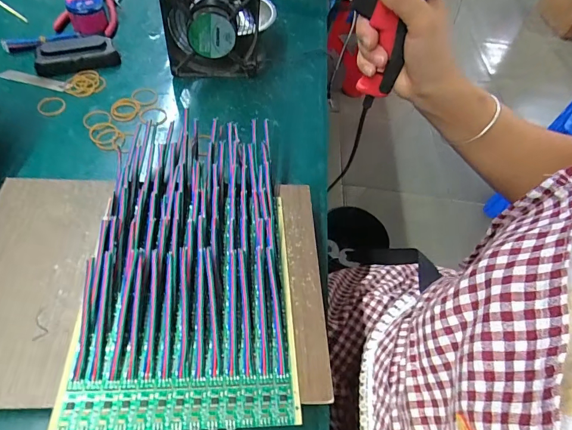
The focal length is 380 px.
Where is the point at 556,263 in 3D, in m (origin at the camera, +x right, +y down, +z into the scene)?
(0.138, 0.025, 0.203)

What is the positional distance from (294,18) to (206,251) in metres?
0.490

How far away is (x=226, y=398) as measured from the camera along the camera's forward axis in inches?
10.48

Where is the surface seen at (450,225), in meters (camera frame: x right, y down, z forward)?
(0.605, 0.036, 1.438)

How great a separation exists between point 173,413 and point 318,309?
13.1cm

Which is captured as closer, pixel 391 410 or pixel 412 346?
pixel 412 346

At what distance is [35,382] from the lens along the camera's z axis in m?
0.259

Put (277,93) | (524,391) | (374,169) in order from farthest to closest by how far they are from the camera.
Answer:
1. (374,169)
2. (277,93)
3. (524,391)

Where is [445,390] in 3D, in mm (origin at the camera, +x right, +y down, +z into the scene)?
(104, 115, 258)

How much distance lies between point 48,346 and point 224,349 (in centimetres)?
13.0

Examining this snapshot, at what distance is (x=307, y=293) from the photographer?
0.319 m

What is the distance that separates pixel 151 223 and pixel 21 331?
0.408 ft

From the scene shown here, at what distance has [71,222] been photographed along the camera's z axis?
334 mm

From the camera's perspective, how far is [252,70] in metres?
0.523

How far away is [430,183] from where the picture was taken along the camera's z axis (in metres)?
1.425

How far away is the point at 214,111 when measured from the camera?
1.589 ft

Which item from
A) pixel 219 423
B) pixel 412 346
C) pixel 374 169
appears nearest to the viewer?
pixel 219 423

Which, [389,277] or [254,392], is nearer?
[254,392]

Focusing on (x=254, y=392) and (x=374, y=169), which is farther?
(x=374, y=169)

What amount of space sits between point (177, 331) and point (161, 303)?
0.088ft

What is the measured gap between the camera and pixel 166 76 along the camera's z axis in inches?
19.85

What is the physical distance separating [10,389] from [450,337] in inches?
11.82

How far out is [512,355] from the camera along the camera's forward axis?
0.660 feet
